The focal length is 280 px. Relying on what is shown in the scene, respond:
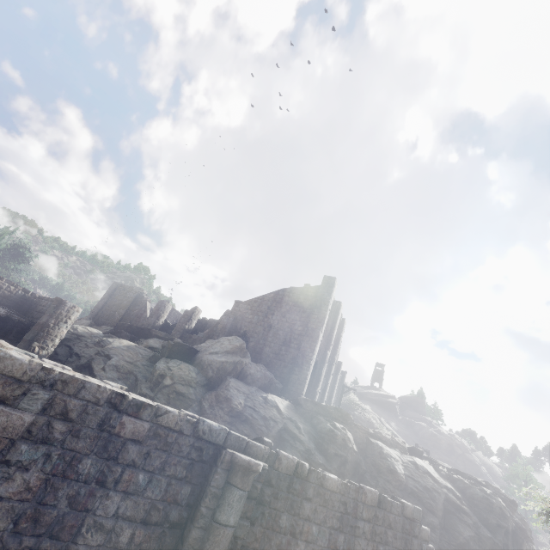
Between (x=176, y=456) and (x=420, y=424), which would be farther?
(x=420, y=424)

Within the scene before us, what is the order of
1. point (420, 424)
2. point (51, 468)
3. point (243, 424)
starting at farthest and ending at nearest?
point (420, 424) → point (243, 424) → point (51, 468)

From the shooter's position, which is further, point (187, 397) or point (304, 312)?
point (304, 312)

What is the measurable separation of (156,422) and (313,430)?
14.8 m

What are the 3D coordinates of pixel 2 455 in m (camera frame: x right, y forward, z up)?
(-4.64, 4.67, -3.07)

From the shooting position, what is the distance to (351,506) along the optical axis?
26.9 ft

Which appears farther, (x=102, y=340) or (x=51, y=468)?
(x=102, y=340)

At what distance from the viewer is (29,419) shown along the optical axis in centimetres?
490

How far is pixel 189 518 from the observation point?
19.3ft

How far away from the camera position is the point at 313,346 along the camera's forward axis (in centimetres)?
2519

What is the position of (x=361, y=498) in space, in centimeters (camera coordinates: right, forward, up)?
(266, 846, -689)

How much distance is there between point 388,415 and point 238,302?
198 feet

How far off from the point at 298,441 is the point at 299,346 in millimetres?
10086

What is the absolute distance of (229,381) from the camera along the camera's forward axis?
18.1 metres

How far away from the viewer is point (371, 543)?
8273 mm

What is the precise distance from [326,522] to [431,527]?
42.0ft

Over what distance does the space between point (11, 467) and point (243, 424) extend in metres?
13.0

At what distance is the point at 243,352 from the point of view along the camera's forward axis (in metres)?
21.4

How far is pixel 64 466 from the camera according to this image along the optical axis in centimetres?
507

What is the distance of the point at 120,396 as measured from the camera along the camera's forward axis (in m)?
5.75

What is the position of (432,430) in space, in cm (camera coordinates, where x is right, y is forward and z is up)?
(3559, 6206, -3520)

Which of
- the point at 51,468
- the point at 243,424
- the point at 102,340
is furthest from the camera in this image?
the point at 102,340

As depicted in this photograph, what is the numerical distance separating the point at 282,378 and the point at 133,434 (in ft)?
66.1
